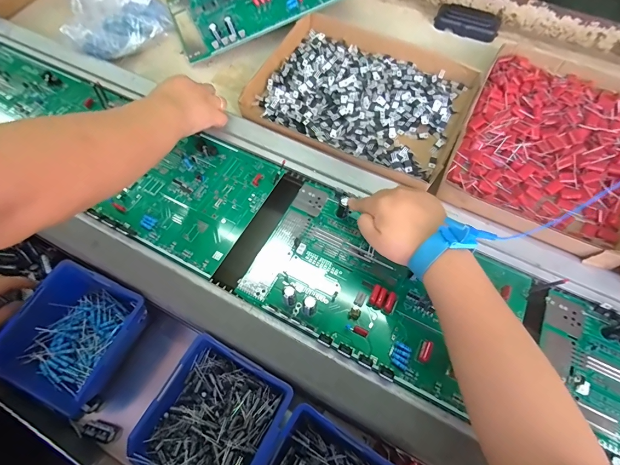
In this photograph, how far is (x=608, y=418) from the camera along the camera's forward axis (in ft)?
1.097

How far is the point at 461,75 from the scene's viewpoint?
0.526 metres

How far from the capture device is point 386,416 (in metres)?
0.322

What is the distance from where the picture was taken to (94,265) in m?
0.385

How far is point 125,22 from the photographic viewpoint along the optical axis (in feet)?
1.883

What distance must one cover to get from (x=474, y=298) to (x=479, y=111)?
0.323 m

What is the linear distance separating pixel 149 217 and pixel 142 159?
14.1 cm

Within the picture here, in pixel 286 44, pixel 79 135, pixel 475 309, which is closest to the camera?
pixel 79 135

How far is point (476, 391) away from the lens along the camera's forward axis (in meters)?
0.272

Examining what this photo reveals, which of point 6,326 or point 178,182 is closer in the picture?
point 6,326

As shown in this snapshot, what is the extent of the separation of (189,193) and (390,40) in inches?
16.58

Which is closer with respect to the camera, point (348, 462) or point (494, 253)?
point (348, 462)

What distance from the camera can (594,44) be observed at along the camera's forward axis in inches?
21.93

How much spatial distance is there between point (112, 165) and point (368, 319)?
0.294 metres

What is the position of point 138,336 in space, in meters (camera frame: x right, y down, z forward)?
(-0.213, 0.129, 0.403)

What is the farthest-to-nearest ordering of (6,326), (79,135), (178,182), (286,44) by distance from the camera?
(286,44)
(178,182)
(6,326)
(79,135)

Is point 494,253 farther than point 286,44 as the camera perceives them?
No

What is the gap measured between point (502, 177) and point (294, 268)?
302 millimetres

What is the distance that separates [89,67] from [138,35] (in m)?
0.104

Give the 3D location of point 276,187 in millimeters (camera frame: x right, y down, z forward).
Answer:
(-47, -63, 456)

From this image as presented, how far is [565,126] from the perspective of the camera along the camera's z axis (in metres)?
0.459

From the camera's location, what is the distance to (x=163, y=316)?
436mm

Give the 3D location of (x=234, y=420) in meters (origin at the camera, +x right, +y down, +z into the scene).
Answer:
(-0.075, 0.187, 0.321)
